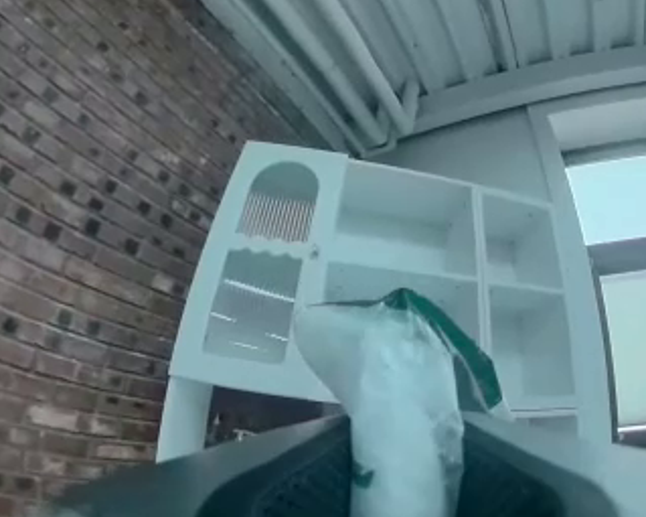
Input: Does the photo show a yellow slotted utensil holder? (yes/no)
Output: No.
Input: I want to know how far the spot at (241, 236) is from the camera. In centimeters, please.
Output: 73.5 cm.
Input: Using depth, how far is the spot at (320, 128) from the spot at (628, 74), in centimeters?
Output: 158.2 cm.
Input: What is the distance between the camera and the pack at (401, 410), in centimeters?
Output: 8.4 cm.
